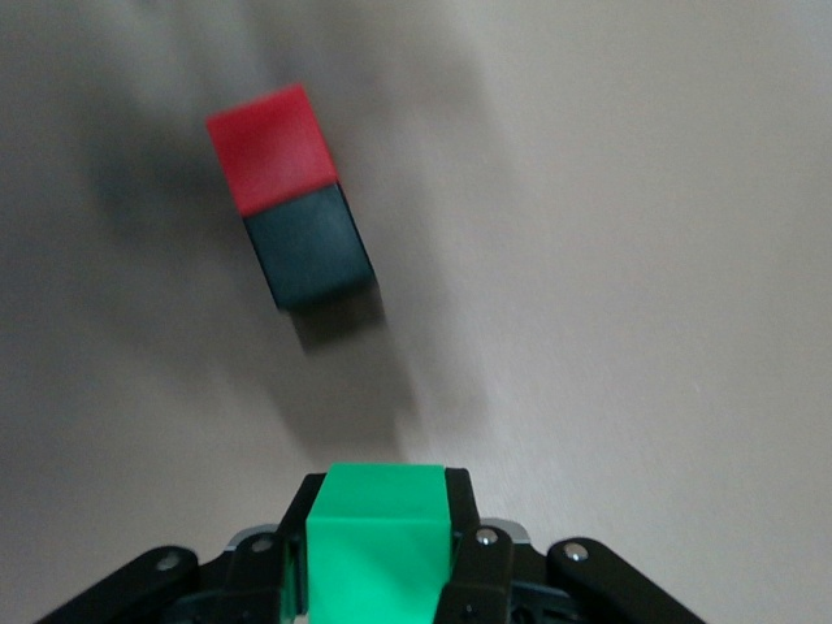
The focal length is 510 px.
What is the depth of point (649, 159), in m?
0.211
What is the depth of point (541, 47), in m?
0.209
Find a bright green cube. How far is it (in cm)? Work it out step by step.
Location: (380, 516)
Edges: (307, 544), (450, 544)
Size in pixels = 450 - 307 = 143 px
Real size ≈ 3.3 cm
Distance from the camera = focal length × real size / size in pixels = 510 × 3.3 / 143 = 11.8 cm
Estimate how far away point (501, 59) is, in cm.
20.8
